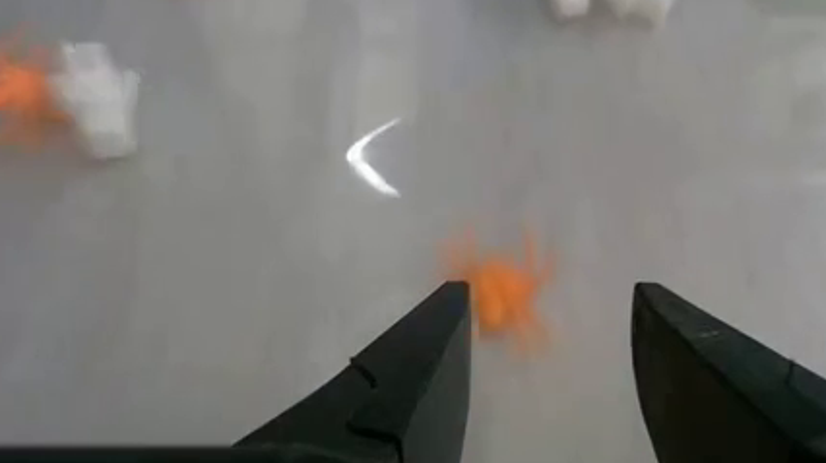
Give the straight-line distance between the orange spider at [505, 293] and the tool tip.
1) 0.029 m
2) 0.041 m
2) 0.041 m
